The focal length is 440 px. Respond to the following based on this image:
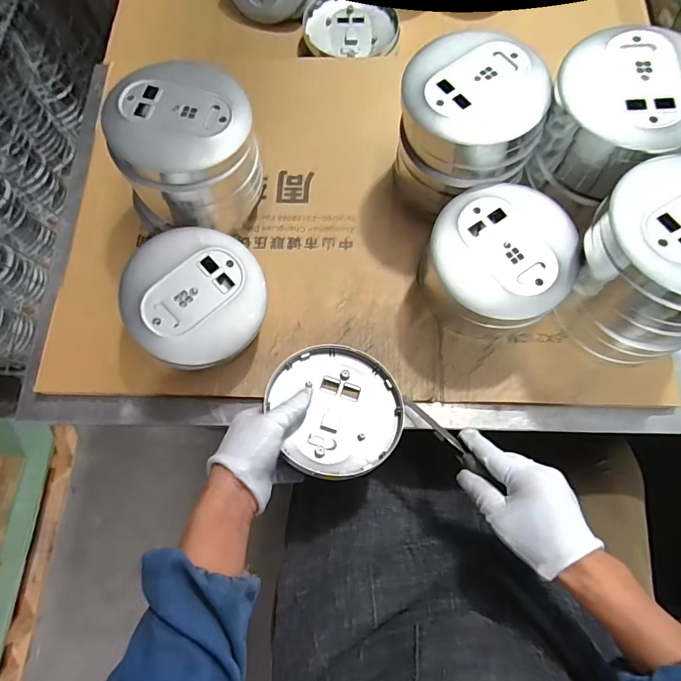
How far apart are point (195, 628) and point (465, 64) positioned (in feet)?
1.662

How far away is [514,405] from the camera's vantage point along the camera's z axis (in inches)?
17.79

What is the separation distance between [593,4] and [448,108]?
39.9 centimetres

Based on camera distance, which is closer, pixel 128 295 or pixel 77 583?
pixel 128 295

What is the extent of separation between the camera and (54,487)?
3.481 ft

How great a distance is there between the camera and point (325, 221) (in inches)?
20.08

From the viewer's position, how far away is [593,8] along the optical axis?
0.589 m

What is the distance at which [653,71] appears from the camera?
0.366m

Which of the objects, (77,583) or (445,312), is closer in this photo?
(445,312)

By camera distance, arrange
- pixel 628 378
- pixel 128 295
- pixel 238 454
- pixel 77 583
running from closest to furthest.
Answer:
pixel 238 454 < pixel 128 295 < pixel 628 378 < pixel 77 583

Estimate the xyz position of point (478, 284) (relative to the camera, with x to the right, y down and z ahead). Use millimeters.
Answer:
(123, -50, 395)

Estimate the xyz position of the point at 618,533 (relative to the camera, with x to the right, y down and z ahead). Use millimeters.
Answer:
(311, 216, 494)

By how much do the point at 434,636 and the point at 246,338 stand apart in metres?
0.303

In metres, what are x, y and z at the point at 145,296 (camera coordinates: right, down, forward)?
(-0.178, -0.040, 0.402)

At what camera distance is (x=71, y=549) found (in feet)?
3.484

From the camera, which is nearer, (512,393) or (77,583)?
(512,393)

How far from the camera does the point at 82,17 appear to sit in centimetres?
116.2

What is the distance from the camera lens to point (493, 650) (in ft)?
1.145

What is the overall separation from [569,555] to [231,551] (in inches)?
10.11

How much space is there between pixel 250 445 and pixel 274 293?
187mm

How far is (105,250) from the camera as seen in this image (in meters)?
0.503

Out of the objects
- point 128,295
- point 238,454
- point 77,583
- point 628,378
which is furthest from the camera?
point 77,583

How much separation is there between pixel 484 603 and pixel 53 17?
151.3 cm
